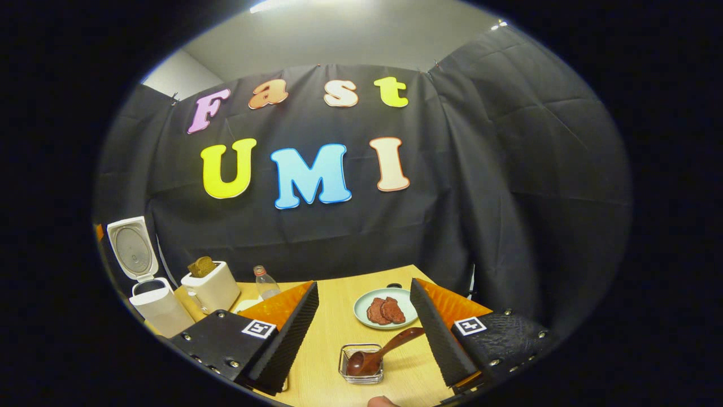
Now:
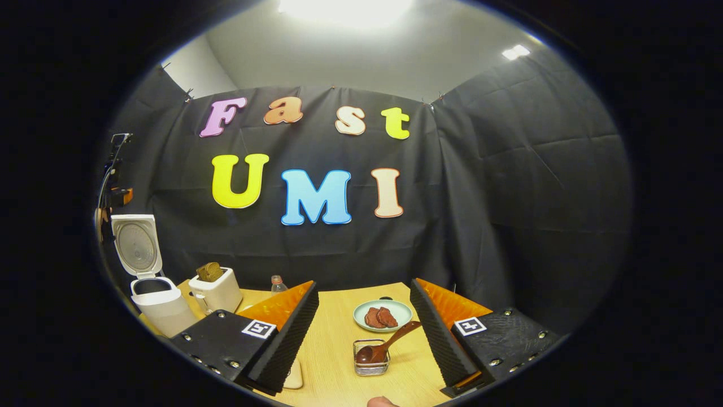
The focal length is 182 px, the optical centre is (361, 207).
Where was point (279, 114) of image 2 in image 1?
[264, 97]
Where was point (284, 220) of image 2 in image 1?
[278, 204]
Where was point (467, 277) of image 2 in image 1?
[488, 255]
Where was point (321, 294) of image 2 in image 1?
[322, 287]
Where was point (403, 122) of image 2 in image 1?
[400, 90]
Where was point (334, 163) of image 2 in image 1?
[326, 138]
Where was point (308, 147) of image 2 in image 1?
[297, 125]
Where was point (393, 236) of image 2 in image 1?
[401, 212]
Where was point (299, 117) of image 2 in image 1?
[285, 97]
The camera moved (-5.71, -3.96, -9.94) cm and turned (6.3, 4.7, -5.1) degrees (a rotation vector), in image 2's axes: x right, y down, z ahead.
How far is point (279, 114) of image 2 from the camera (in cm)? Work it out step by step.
Match in image 1: (264, 97)
Lens distortion: too large to triangulate
Estimated depth: about 82.2 cm
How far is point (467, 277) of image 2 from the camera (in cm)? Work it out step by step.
Match in image 1: (488, 255)
Lens distortion: too large to triangulate
Estimated depth: about 70.1 cm
